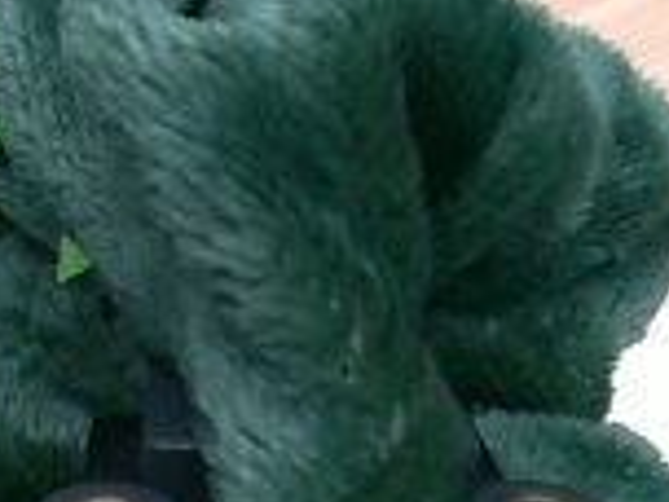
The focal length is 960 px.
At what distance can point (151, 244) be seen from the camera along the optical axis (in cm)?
8.2

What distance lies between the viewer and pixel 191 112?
7.5 centimetres

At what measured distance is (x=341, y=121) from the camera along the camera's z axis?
0.079 m

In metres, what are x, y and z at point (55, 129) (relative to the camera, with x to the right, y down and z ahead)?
(-0.026, -0.011, 0.086)

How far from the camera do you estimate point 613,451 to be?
0.101m

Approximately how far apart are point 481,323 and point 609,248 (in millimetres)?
17

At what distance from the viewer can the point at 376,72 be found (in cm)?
8.2

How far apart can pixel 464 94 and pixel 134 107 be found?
0.105ft

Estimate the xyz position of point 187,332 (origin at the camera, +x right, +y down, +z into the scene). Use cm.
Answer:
(-1.3, 0.7, 8.2)

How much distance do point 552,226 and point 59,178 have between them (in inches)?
1.92

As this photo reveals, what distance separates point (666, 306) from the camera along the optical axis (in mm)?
383

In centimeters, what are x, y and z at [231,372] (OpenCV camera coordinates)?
(-0.9, 1.0, 7.8)

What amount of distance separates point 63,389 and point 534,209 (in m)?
0.053

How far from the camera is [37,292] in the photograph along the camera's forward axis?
107 mm

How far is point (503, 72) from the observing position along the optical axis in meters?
0.093

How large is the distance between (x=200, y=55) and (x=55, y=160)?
0.066ft

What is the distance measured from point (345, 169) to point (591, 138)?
31 mm

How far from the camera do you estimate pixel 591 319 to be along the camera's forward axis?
11.5 centimetres
